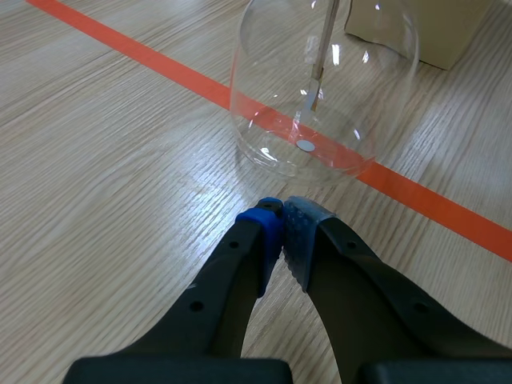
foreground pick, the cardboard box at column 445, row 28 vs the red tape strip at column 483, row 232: red tape strip
